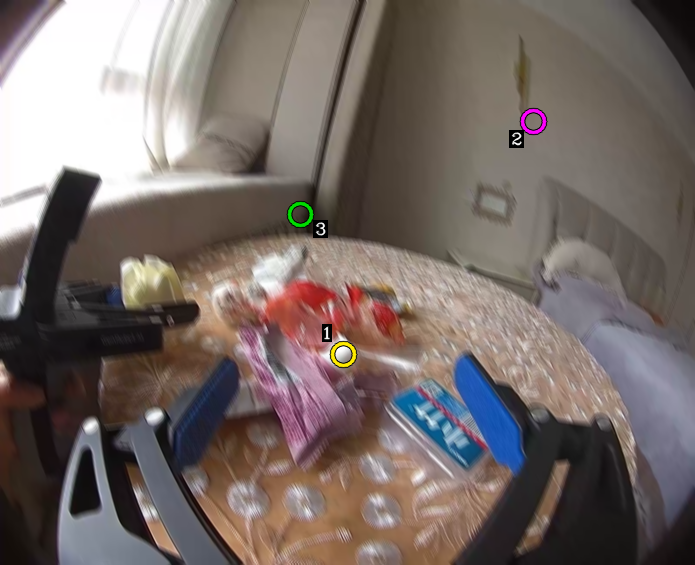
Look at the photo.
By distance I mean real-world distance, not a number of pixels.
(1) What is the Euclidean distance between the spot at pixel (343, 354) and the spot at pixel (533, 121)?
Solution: Around 70.9 inches, point to point.
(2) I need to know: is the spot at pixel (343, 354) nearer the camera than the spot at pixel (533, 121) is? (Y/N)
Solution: Y
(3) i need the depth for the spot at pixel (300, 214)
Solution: I'd estimate 38.8 inches.
